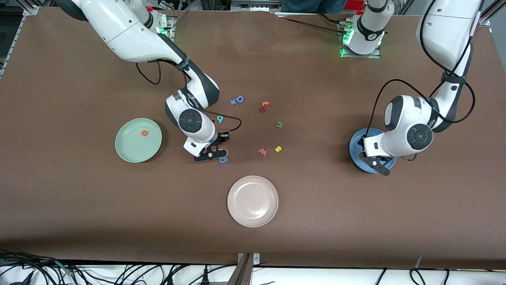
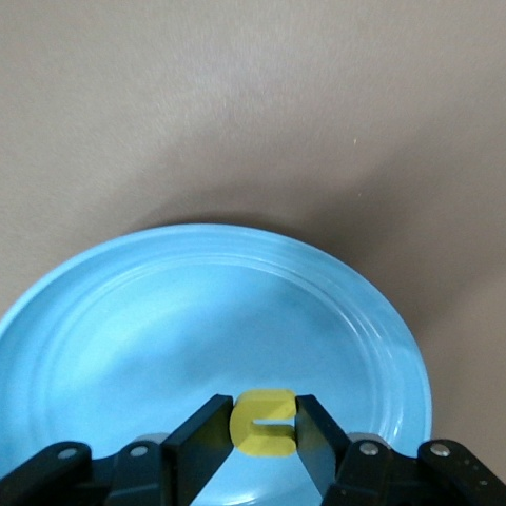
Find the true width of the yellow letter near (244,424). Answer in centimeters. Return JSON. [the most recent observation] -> {"value_cm": 2.3}
